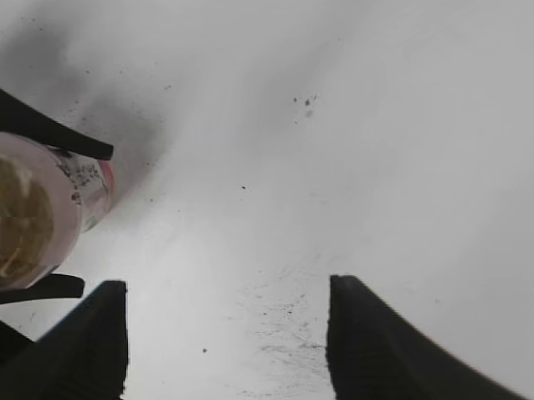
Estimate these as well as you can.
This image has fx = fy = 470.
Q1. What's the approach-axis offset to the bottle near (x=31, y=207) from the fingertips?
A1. About 7.9 cm.

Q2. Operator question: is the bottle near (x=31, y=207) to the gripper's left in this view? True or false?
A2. True.

